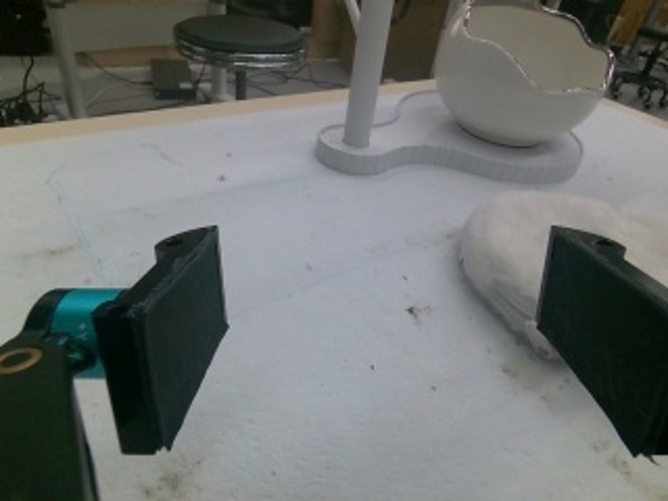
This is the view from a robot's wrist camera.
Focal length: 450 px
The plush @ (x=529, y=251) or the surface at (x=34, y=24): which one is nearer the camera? The plush @ (x=529, y=251).
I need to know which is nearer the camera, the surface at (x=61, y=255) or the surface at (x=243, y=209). The surface at (x=61, y=255).
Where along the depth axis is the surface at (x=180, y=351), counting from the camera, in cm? 8.0 centimetres.
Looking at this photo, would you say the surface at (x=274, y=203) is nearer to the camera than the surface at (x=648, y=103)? Yes.
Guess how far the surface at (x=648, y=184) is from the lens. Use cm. 38.4 centimetres.
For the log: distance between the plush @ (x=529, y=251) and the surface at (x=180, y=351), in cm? 19.5 centimetres.
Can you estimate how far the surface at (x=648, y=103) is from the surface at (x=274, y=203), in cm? 361.3 centimetres.
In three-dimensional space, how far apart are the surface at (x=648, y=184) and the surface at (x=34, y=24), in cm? 250.0 centimetres.
